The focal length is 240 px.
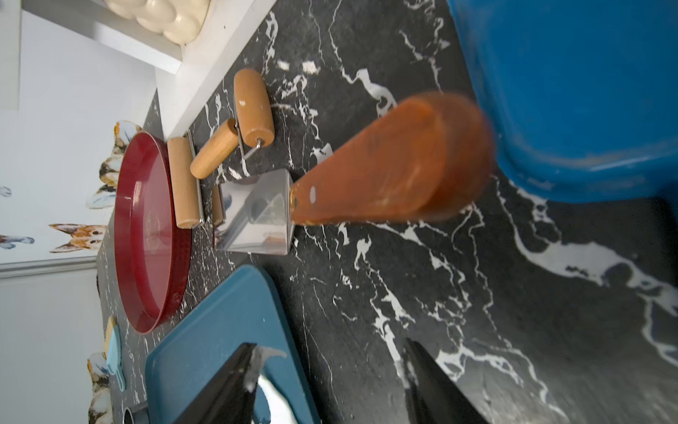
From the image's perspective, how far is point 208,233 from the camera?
300 millimetres

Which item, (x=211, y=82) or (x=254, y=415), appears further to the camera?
(x=211, y=82)

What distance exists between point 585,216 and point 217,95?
1.101 feet

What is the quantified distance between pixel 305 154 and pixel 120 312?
2.136ft

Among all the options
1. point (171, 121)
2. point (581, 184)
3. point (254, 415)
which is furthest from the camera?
point (171, 121)

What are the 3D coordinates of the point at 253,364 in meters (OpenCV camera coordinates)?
(-0.031, 0.052, 0.087)

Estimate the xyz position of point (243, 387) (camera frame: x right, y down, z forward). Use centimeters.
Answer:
(-3.1, 5.3, 7.7)

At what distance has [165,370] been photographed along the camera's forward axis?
369 mm

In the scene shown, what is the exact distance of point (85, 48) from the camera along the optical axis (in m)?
0.361

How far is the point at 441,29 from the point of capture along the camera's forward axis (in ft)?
0.456

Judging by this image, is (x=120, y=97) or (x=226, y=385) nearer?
(x=226, y=385)

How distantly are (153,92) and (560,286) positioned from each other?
61.7 cm

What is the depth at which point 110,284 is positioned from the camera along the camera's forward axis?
604 mm

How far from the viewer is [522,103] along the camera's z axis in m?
0.100

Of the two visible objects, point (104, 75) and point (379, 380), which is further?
point (104, 75)

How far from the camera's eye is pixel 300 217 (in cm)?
12.4

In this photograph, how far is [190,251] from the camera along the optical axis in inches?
12.85

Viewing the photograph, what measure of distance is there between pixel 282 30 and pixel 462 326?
0.256 meters

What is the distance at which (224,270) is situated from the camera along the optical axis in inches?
10.84

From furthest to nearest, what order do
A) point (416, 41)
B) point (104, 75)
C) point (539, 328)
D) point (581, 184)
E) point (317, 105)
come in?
1. point (104, 75)
2. point (317, 105)
3. point (416, 41)
4. point (539, 328)
5. point (581, 184)

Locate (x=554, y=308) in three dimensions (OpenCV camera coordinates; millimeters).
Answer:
(94, 39, 110)

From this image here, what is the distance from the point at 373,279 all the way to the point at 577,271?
98 mm

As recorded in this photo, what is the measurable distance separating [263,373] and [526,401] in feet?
0.646
